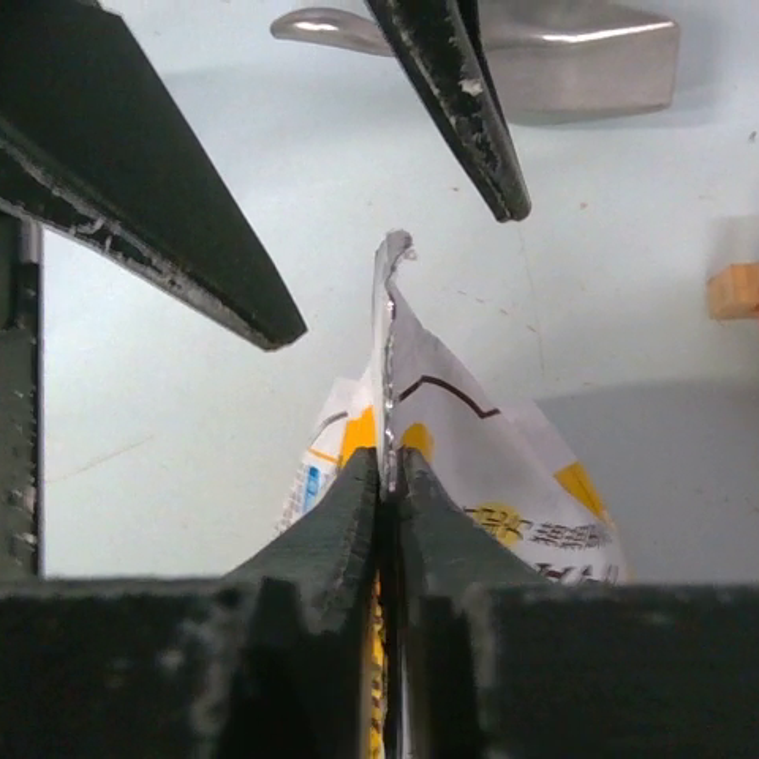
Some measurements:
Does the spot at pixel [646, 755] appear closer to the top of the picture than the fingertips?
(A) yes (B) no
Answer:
B
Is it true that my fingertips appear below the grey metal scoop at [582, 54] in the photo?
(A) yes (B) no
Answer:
A
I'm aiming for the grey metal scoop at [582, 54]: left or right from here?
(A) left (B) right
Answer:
B
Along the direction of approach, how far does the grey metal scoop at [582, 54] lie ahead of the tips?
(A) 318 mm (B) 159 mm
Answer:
A
